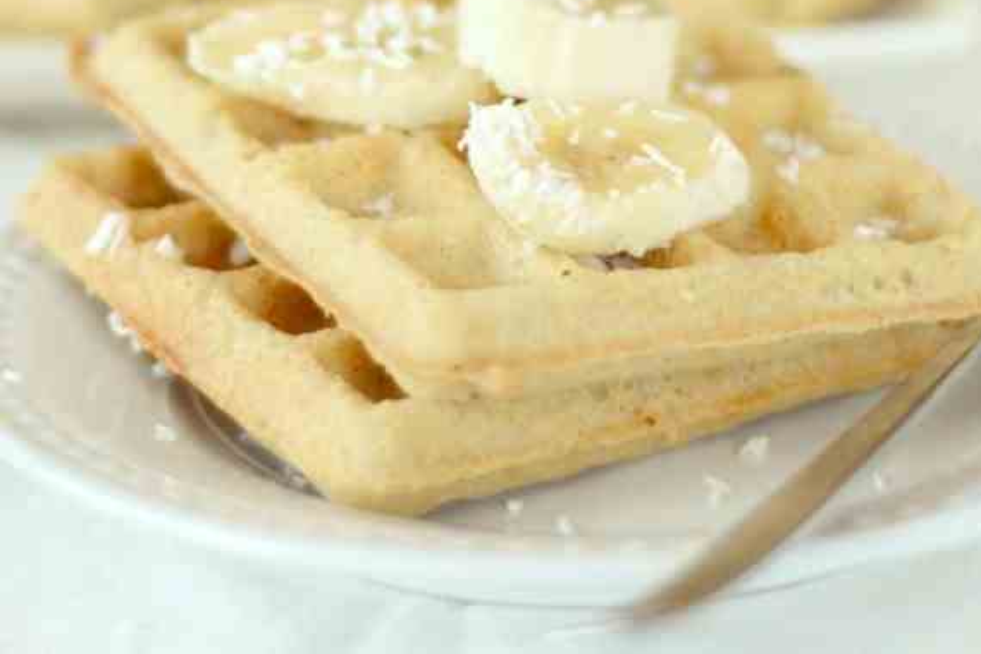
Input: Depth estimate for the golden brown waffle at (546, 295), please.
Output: 0.411 metres
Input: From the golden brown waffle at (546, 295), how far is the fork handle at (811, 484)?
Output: 0.040 metres
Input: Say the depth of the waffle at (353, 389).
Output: 0.423 metres
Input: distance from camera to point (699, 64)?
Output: 0.502 metres
